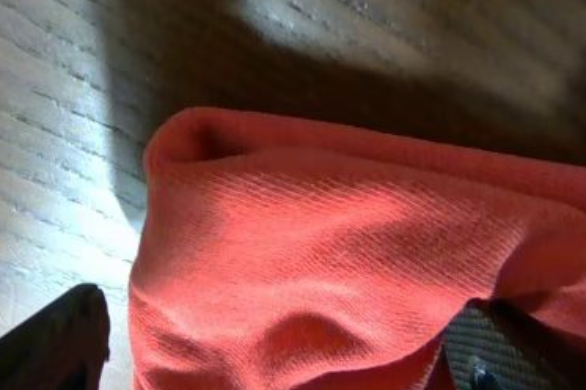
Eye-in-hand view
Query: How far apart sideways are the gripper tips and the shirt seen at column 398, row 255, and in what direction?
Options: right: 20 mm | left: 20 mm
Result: right: 20 mm
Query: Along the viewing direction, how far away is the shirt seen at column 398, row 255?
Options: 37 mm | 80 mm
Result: 80 mm
